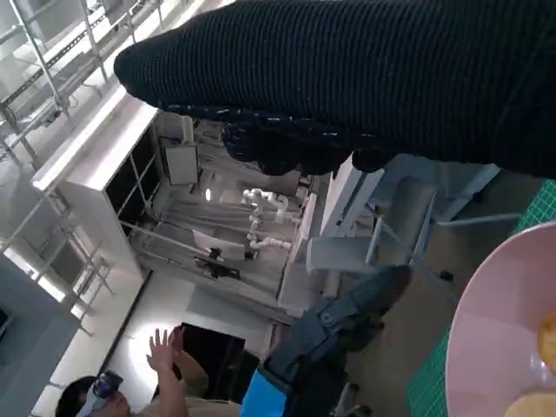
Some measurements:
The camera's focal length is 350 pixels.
The depth of the glove at [365, 78] is 0.070 m.
The actual distance between the surface at [295, 148] and the glove at [365, 78] is close to 0.056 m.
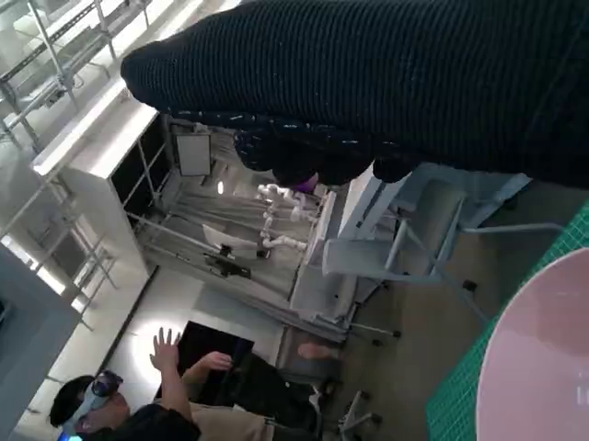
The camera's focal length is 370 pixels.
The depth of the surface at [275, 33] is 0.079 m.
The actual distance between the surface at [275, 33] and the surface at [512, 22] is close to 0.044 m.
